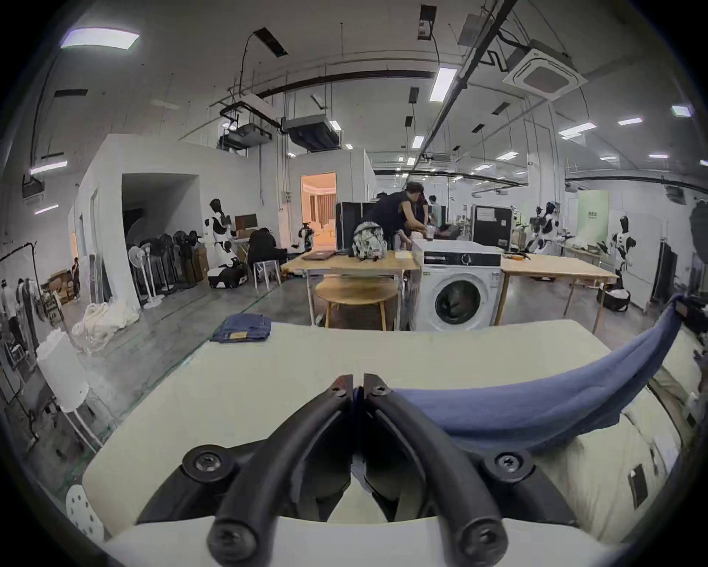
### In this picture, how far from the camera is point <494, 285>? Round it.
Maybe 1.27 m.

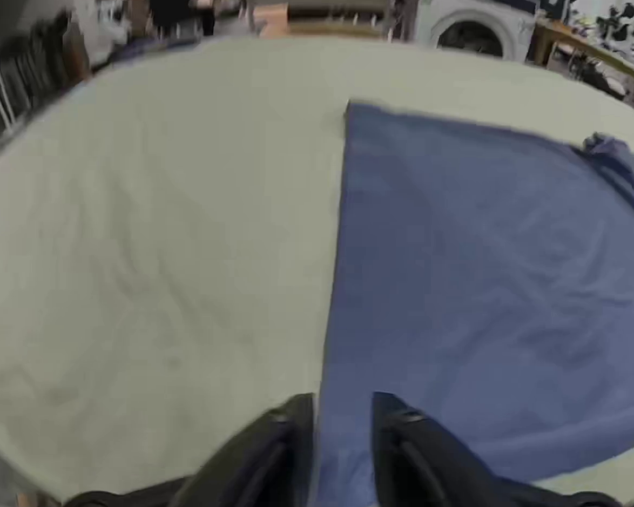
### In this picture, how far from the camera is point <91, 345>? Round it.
Maybe 0.19 m.

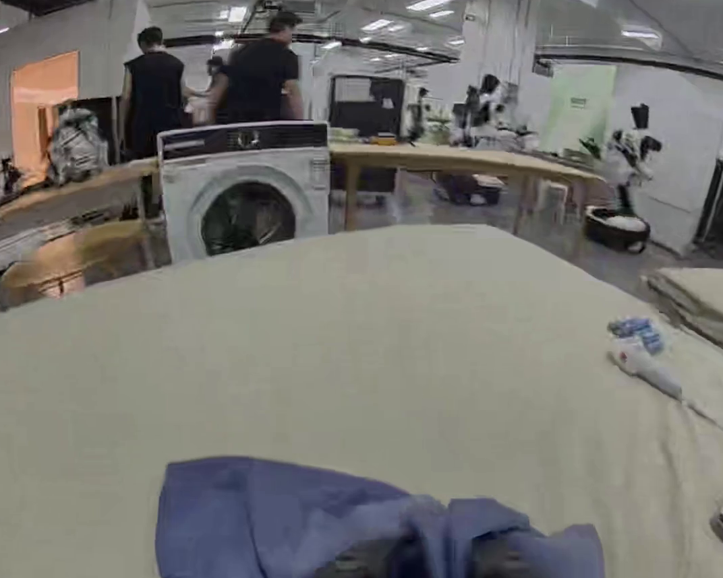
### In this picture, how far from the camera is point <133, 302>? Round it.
Maybe 0.64 m.

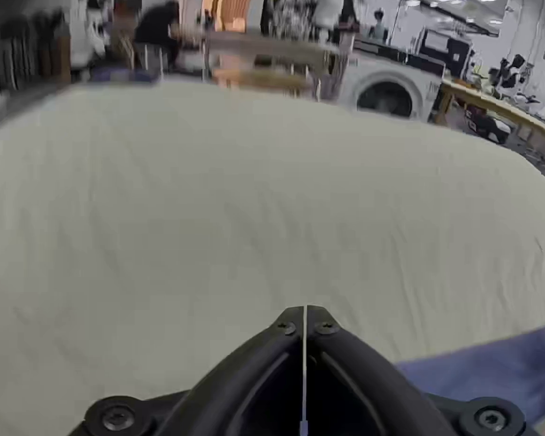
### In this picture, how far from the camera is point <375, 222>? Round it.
Maybe 0.40 m.

